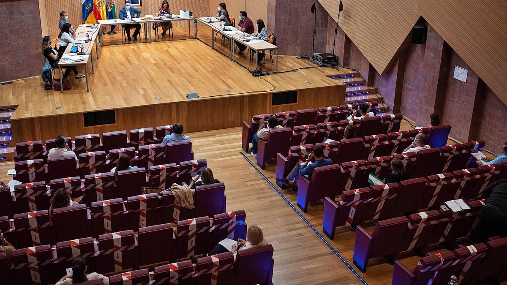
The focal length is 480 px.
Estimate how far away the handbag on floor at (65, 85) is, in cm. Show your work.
Endpoints: (52, 85), (72, 85)
Physical size ≈ 36.8 cm
Size in the image = 72 - 52 = 20 px
Distance = focal length × physical size / size in the image = 480 × 36.8 / 20 = 883.2 cm
